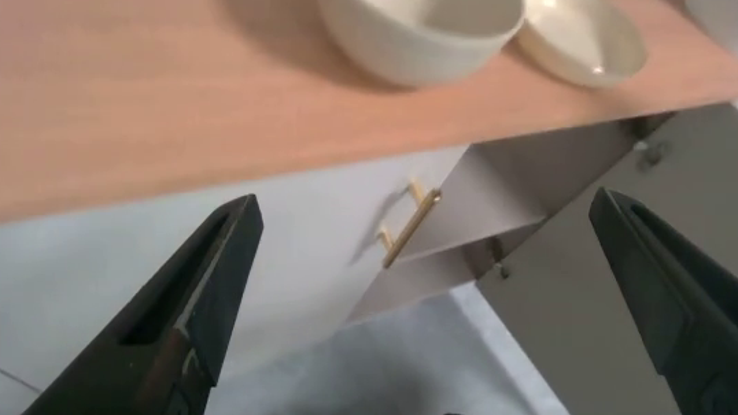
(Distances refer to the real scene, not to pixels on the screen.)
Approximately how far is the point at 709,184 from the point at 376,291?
1.948 feet

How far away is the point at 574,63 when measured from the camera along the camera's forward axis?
33.0cm

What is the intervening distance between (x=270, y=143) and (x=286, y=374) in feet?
2.589

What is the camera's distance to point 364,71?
26.7cm

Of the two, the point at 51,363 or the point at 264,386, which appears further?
the point at 264,386

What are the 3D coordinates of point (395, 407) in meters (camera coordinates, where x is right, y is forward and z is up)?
(0.058, 0.927, -0.422)

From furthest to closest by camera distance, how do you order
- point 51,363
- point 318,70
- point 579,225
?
point 579,225 → point 51,363 → point 318,70

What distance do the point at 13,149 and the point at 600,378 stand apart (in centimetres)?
92.2

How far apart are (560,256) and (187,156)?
73.6 cm

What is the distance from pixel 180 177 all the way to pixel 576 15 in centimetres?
40.0

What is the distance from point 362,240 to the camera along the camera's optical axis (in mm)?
457

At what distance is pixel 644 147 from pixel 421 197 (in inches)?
15.63

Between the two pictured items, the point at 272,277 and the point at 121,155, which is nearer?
the point at 121,155

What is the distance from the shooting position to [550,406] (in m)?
1.025

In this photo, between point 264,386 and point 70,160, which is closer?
point 70,160

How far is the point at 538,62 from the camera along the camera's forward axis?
0.341m

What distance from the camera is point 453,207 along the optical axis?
73.9 centimetres

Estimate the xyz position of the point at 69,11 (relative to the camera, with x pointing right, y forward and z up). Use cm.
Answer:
(-14.2, 22.5, 9.3)

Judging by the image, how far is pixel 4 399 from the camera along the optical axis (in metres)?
0.372

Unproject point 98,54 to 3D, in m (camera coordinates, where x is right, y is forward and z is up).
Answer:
(-0.123, 0.214, 0.070)

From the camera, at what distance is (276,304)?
0.513 m

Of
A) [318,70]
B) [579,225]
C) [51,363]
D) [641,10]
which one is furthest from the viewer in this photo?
[579,225]

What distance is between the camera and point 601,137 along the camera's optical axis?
66.8cm
